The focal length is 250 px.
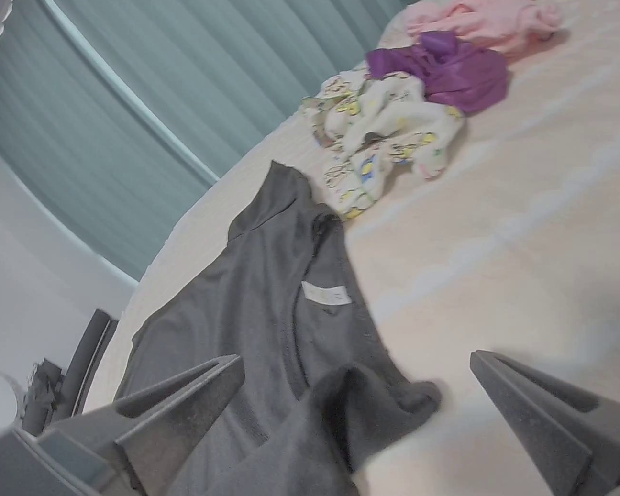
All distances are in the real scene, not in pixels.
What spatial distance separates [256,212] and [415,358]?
329 millimetres

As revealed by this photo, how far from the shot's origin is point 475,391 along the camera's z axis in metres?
0.085

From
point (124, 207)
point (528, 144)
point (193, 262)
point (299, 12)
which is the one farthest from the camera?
point (124, 207)

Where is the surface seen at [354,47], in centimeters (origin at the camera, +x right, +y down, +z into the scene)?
(22.0, -115.3, 115.1)

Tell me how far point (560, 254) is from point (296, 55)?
1572 millimetres

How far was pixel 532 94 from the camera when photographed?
0.489ft

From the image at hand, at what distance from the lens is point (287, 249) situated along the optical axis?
26.5cm

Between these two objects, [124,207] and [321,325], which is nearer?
[321,325]

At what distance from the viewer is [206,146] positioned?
154.2 centimetres

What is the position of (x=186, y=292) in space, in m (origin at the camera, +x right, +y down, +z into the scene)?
(-0.229, 0.081, 0.441)

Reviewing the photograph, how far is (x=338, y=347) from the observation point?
151 mm

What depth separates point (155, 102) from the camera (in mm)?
1327

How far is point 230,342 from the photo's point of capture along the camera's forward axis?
0.237 metres

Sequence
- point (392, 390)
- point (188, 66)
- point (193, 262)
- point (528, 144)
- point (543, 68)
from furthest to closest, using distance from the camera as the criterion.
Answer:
point (188, 66), point (193, 262), point (543, 68), point (528, 144), point (392, 390)

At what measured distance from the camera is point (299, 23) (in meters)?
1.070

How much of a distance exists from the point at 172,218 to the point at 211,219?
1456 mm

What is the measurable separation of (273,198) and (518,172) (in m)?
0.323

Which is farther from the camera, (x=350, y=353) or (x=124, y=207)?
(x=124, y=207)

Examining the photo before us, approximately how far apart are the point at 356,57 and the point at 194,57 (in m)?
0.954

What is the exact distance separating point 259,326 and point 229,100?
1553 millimetres

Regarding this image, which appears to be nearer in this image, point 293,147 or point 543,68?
point 543,68

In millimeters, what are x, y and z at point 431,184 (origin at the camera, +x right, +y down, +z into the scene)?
(98, -51, 180)

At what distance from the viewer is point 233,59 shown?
1.196 m
